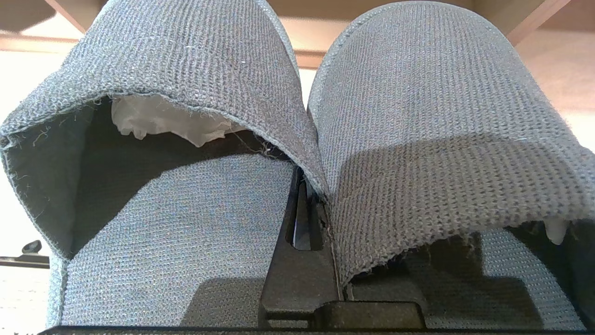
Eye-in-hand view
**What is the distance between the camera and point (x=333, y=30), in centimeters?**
60.8

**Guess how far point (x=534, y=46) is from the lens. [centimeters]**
68.9

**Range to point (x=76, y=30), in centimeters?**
60.6

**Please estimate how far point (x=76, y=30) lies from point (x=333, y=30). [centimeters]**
52.6

